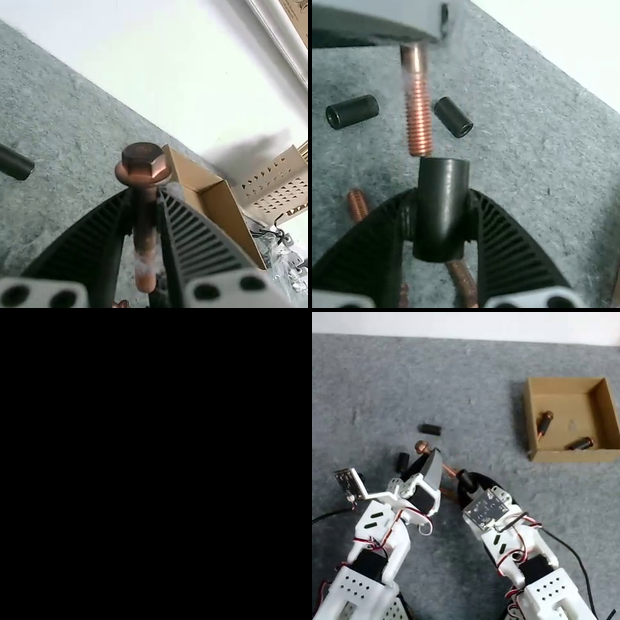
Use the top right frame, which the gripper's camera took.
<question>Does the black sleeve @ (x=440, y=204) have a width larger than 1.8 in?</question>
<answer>no</answer>
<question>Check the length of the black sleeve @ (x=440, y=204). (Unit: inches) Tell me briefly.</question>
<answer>Approximately 1.4 in.</answer>
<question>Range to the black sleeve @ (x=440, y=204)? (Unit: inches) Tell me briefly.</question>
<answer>Roughly 4.6 in.</answer>
